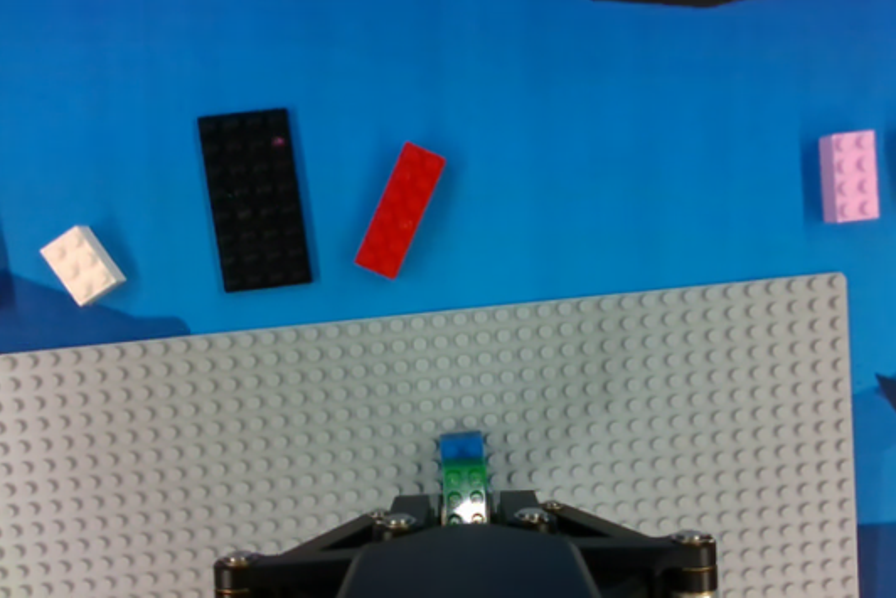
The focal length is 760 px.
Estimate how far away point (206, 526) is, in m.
0.289
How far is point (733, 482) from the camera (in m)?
0.294
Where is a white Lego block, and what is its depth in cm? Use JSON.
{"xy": [80, 260], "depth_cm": 26.9}
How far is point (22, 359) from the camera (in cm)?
28.0
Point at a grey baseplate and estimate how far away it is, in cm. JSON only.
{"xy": [135, 457], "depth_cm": 28.5}
